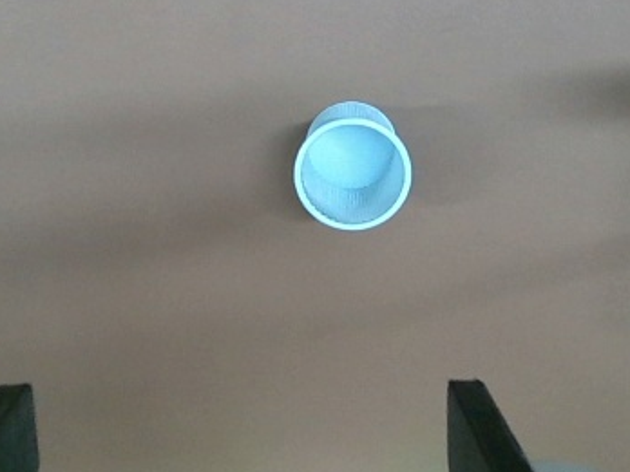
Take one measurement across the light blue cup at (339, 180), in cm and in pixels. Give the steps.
Real span ≈ 9.4 cm
Edge pixels: (309, 211), (394, 127)
Apparent span = √((394 - 309)² + (211 - 127)²) = 120 px
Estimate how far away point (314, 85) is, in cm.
62.6
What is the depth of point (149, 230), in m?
0.663
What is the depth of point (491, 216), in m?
0.643
